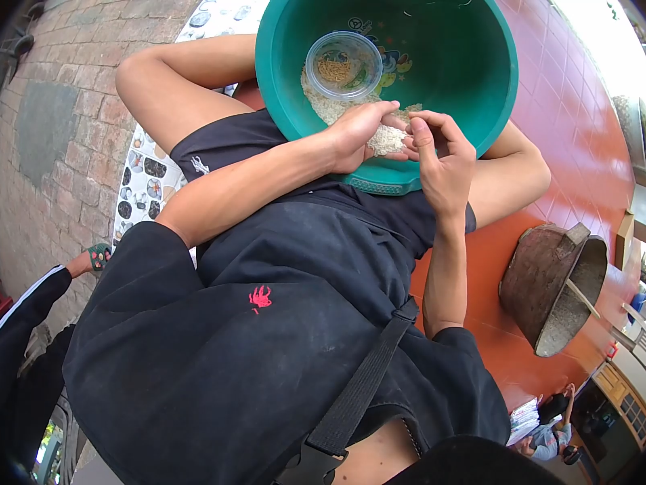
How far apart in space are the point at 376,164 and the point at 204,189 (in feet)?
0.752

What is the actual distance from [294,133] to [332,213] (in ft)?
0.358

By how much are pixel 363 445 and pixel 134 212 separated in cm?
77.2

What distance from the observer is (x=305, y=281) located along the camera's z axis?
0.262 metres

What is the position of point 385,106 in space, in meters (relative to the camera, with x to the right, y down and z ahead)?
(0.077, -0.168, 0.266)

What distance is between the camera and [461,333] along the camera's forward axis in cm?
32.0

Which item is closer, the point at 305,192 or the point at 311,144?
the point at 311,144

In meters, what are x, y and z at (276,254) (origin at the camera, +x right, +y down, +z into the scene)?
(-0.050, 0.013, 0.266)

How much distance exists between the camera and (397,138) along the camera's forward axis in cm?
31.2

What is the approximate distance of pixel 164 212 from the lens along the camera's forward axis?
271 mm

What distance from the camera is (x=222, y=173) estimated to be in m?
0.266

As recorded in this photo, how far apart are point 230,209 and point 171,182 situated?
418 millimetres

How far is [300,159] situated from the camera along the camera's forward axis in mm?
261

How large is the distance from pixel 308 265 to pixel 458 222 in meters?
0.186

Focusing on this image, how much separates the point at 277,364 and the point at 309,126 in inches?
12.07

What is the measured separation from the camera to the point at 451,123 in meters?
0.219

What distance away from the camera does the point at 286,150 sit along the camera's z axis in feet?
0.852

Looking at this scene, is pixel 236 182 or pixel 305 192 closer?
pixel 236 182

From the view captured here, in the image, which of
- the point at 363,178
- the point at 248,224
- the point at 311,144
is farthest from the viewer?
the point at 363,178

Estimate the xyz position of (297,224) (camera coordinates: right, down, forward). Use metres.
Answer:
(-0.029, -0.020, 0.281)

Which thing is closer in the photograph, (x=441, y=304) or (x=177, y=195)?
(x=177, y=195)

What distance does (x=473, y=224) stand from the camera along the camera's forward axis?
1.220ft

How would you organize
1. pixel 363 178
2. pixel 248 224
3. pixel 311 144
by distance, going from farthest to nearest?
pixel 363 178 > pixel 248 224 > pixel 311 144
